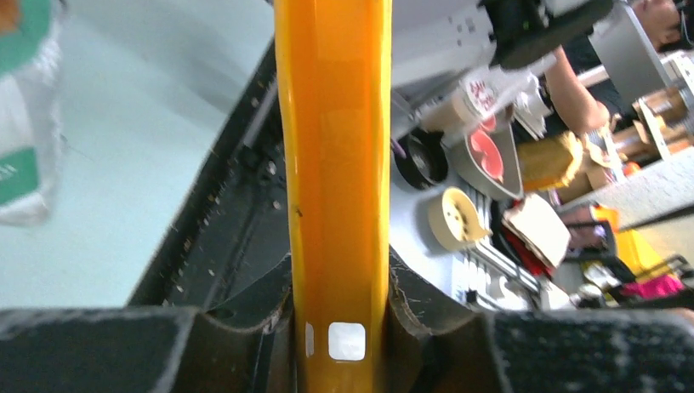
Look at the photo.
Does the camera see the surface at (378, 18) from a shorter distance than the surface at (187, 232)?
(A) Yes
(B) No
A
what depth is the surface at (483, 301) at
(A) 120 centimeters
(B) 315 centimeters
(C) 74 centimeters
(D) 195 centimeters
C
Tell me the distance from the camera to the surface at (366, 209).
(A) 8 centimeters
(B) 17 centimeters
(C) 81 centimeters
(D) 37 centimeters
A
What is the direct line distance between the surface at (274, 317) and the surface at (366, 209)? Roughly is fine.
3 centimeters.
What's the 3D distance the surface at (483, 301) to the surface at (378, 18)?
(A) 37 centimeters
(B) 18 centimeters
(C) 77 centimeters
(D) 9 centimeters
C
